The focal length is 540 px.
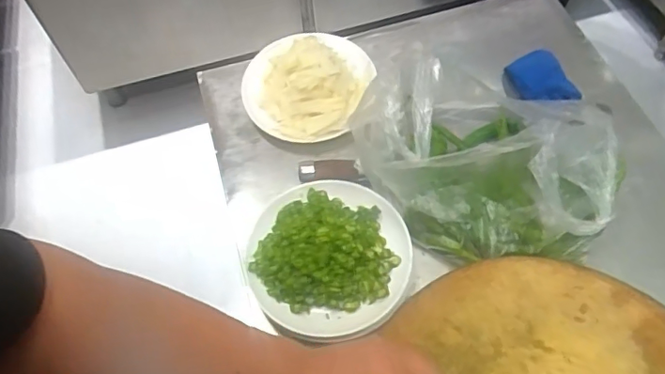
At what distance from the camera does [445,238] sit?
2.095ft

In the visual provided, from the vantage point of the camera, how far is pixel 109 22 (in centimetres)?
151.6

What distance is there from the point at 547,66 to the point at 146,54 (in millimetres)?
1235

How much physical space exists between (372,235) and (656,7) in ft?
5.896

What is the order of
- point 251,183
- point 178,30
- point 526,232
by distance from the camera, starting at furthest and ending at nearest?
point 178,30
point 251,183
point 526,232

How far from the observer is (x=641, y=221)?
2.241 ft

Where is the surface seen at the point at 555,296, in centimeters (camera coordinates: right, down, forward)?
(22.7, 11.2, 54.8)

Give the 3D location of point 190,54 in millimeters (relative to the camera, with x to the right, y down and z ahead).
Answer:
(-427, -396, 1615)

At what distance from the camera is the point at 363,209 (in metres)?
0.667

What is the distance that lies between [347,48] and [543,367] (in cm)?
51.7

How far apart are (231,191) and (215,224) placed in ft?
3.932

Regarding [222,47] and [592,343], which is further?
[222,47]

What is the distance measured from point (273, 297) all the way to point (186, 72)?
4.386ft

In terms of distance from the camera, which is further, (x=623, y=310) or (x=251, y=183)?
(x=251, y=183)

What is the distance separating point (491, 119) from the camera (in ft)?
2.447

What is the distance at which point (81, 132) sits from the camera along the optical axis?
6.572 ft

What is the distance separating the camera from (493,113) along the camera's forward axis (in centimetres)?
74.4

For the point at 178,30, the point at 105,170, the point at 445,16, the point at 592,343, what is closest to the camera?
the point at 592,343

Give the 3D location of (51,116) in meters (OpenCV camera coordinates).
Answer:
(-1.078, -0.272, 2.060)

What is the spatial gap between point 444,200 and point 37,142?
1918 mm

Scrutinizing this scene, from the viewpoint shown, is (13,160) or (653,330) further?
(13,160)

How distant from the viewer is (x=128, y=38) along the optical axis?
61.51 inches

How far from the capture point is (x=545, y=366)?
512mm
